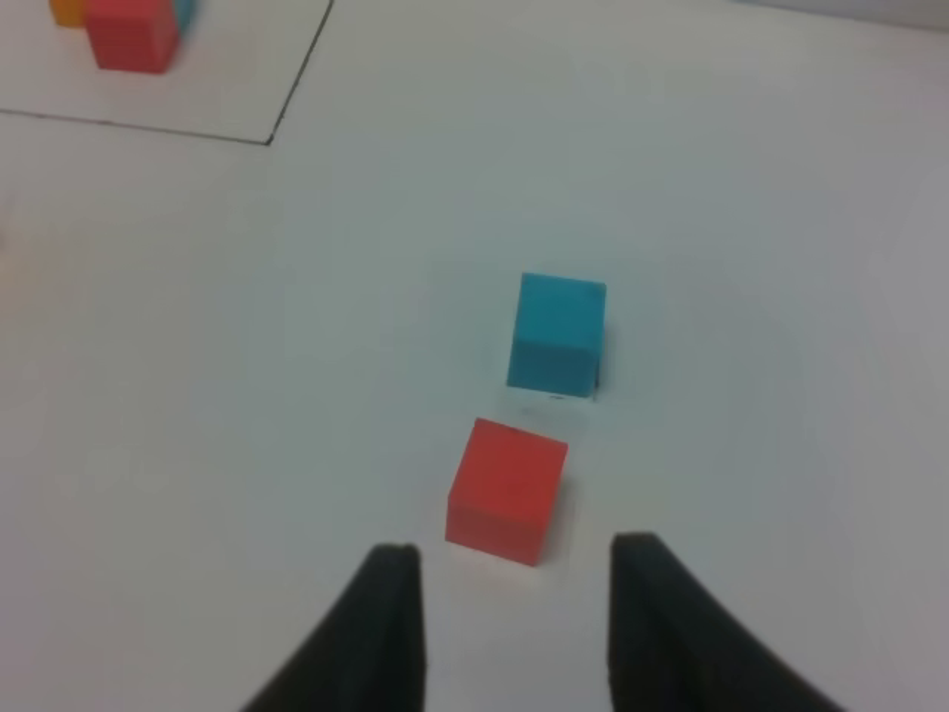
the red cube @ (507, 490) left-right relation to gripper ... right
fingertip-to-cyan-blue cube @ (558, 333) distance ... 11.6 inches
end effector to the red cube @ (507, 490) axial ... 8.5 inches
